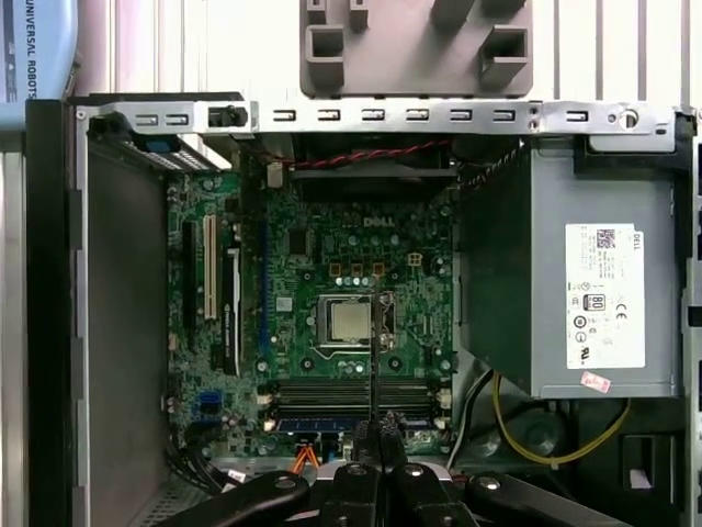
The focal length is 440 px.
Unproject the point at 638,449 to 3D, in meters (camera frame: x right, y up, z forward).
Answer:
(0.161, -0.100, 0.238)

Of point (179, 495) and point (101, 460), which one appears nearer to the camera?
point (101, 460)

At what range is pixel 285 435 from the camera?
37.1cm

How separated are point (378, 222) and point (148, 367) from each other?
21.8cm

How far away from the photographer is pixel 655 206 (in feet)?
0.758

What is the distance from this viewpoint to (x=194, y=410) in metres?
0.368

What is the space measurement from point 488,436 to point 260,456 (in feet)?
0.659

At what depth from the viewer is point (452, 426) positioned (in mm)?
374

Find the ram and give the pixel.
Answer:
(373, 351)

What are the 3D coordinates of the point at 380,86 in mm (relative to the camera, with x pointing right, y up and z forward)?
(27, 161, 381)

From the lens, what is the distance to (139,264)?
317 millimetres

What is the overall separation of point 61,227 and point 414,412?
286 mm

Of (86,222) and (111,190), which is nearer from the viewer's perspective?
(86,222)

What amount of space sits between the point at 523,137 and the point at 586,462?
0.909 ft

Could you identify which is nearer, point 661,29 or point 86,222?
point 86,222

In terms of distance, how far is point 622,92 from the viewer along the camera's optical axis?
38.8 centimetres

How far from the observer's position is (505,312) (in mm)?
272

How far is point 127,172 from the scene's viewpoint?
0.295m
